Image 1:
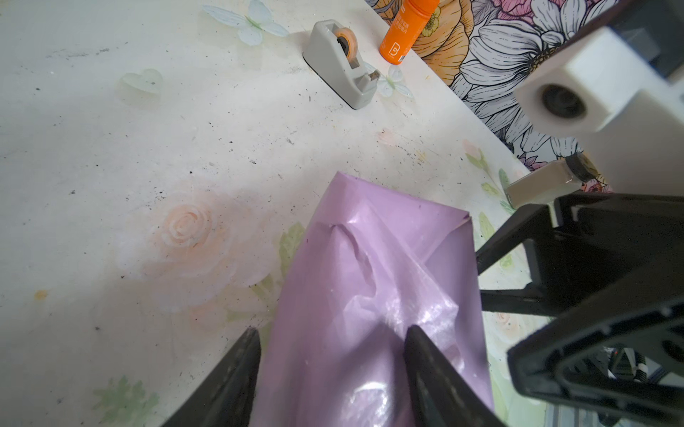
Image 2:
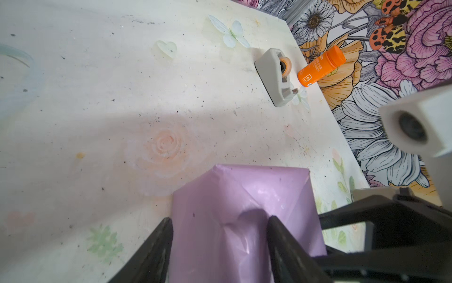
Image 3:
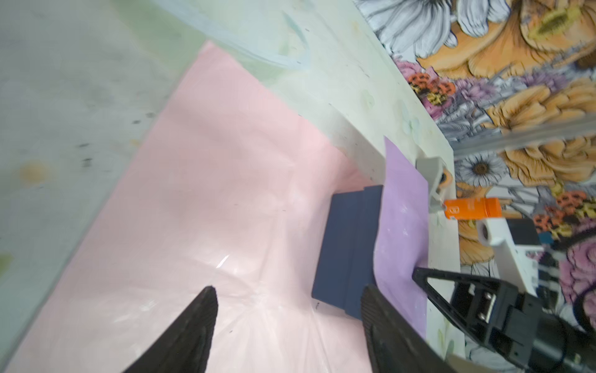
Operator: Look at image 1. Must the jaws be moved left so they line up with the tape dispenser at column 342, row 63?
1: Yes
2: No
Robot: 2
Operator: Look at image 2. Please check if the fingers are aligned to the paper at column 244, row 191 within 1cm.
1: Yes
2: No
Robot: 2
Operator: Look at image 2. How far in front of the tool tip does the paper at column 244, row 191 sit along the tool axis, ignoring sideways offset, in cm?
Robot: 1.3cm
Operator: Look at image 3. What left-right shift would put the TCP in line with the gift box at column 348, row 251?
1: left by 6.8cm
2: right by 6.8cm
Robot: 2
